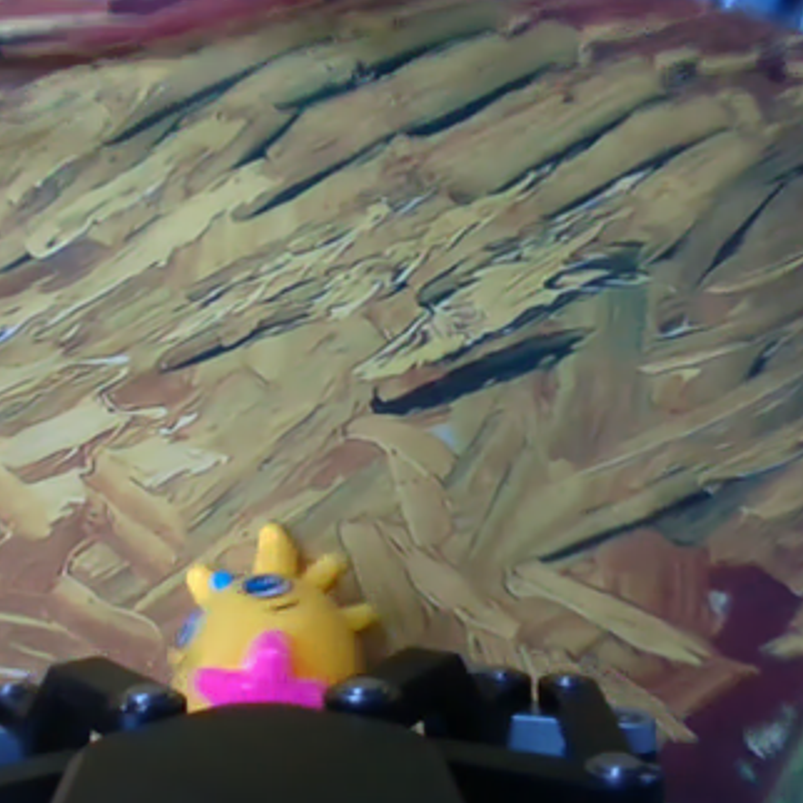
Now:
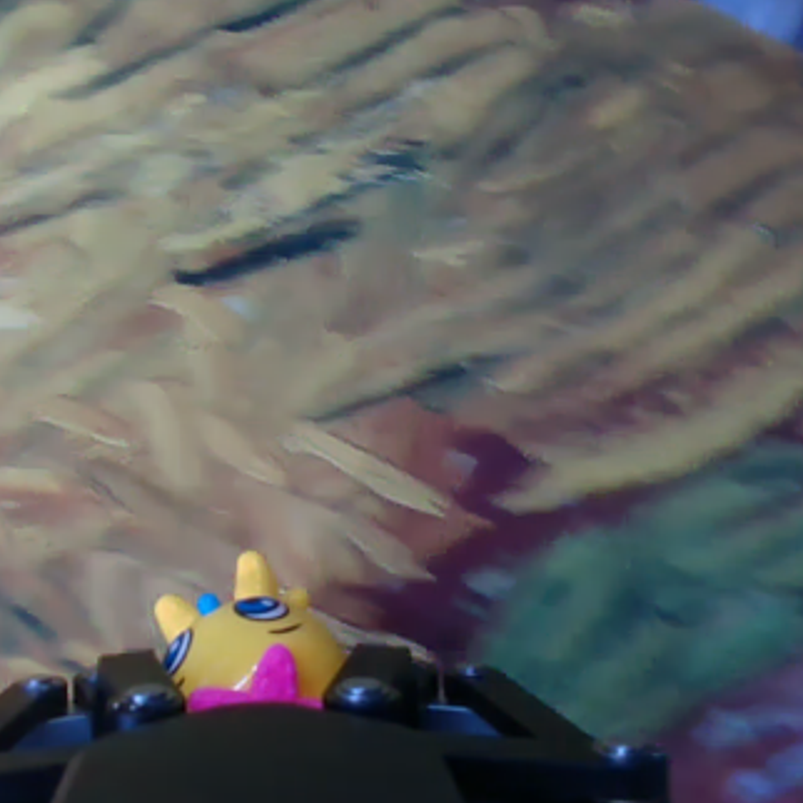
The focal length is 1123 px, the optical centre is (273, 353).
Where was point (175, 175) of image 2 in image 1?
[364, 294]
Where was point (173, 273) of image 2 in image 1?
[371, 402]
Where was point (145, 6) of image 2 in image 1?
[321, 115]
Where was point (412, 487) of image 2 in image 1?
[663, 633]
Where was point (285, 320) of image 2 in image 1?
[497, 447]
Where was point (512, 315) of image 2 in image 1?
[755, 429]
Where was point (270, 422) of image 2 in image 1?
[488, 563]
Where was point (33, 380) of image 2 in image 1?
[220, 528]
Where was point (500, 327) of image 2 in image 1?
[742, 444]
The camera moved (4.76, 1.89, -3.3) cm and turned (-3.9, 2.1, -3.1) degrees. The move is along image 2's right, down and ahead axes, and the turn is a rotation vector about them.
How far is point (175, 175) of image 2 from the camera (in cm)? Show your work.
Same point in image 1: (364, 294)
Lens distortion: small
Without the rotation = (364, 294) rotated by (3.9, -2.1, 3.1) degrees = (328, 221)
Shift in x = 328 - 175 = 153 px
Pixels from centre = 328 - 273 = 55 px
Depth = (focal length × move right - pixels from centre × move ahead) / shift = (1123 × 4.76 - 55 × (-3.3)) / 153 = (5345.48 - (-181.5)) / 153 = 5526.98 / 153 = 36.1 cm
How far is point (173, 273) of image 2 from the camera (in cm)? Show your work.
Same point in image 1: (371, 402)
Lens distortion: small
Without the rotation = (371, 402) rotated by (3.9, -2.1, 3.1) degrees = (329, 330)
Shift in x = 329 - 173 = 156 px
Pixels from centre = 329 - 273 = 56 px
Depth = (focal length × move right - pixels from centre × move ahead) / shift = (1123 × 4.76 - 56 × (-3.3)) / 156 = (5345.48 - (-184.8)) / 156 = 5530.28 / 156 = 35.5 cm
